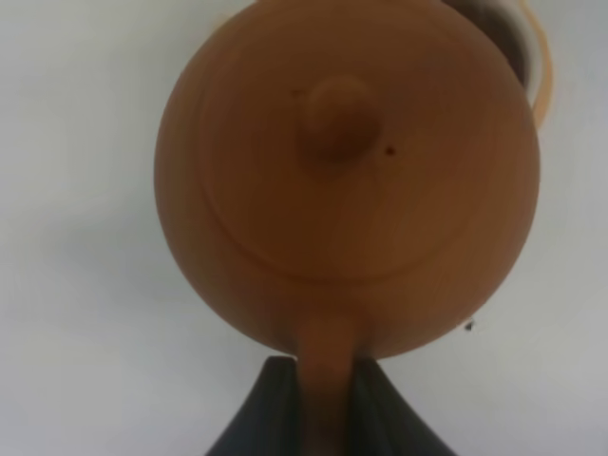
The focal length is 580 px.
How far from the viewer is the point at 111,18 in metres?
0.222

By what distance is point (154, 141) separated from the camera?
233 mm

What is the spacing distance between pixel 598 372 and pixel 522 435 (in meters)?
0.040

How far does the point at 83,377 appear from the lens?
274mm

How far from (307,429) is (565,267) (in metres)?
0.147

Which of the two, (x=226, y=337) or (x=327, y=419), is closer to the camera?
(x=327, y=419)

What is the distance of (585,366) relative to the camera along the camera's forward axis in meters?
0.220

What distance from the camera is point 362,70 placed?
0.144 meters

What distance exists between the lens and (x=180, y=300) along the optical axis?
25.2 centimetres

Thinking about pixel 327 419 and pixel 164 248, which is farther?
pixel 164 248

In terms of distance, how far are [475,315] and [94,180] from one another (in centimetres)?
16.5

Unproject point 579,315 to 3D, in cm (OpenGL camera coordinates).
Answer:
(10.2, -3.3, -21.5)

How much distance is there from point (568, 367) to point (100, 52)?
21.7 centimetres

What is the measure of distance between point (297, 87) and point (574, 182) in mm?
112

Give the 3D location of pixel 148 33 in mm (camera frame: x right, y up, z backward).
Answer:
(-58, 73, -221)

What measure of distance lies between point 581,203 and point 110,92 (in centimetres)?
18.1

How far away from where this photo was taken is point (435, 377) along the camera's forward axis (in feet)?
0.777

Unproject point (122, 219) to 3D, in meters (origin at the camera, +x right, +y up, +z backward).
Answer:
(-0.077, 0.002, -0.247)

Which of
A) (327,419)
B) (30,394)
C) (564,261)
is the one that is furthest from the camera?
(30,394)

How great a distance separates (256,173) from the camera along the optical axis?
0.141 metres

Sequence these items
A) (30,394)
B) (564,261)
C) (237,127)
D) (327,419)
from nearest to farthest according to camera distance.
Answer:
(327,419) < (237,127) < (564,261) < (30,394)

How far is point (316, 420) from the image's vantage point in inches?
3.91

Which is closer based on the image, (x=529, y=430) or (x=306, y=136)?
(x=306, y=136)
